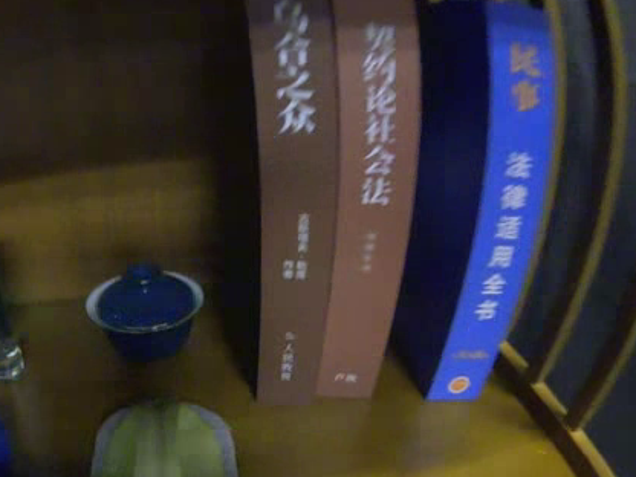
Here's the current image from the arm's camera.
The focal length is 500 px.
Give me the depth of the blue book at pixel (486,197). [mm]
242mm

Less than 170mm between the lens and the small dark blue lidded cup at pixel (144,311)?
no

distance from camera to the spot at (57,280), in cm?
37.1cm

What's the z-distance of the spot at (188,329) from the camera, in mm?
308mm

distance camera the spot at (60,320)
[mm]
345mm

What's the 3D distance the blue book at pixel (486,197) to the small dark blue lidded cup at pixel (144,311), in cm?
21.0cm

